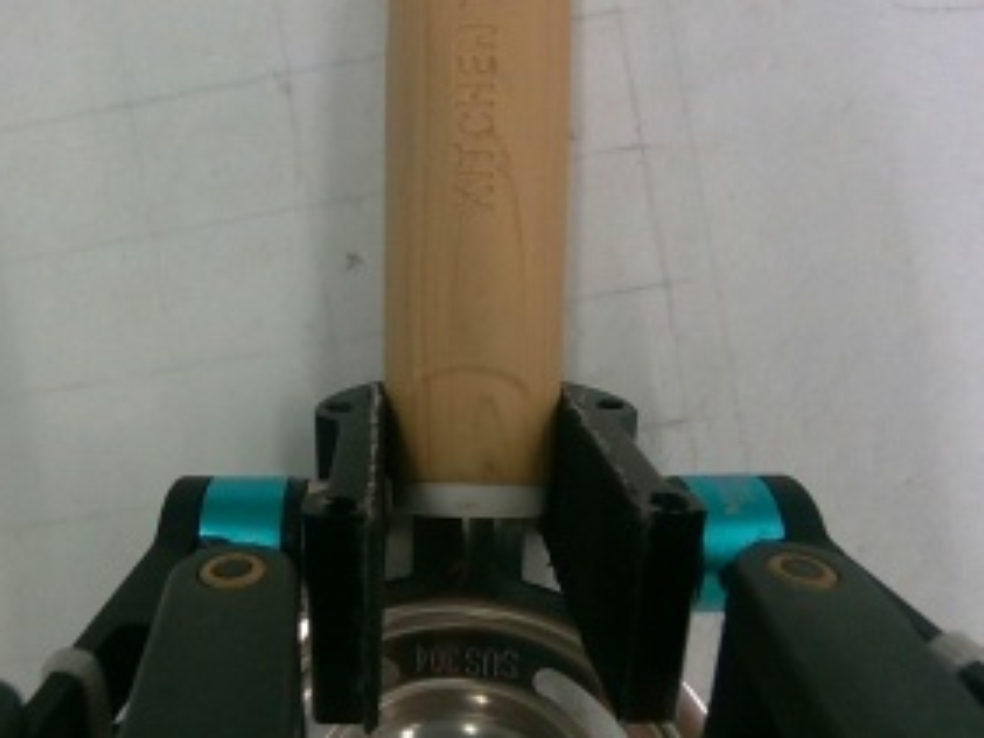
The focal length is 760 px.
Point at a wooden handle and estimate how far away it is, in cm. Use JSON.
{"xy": [477, 50], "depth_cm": 7.8}
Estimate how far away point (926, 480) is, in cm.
10.4
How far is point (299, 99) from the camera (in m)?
0.108
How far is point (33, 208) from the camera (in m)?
0.110
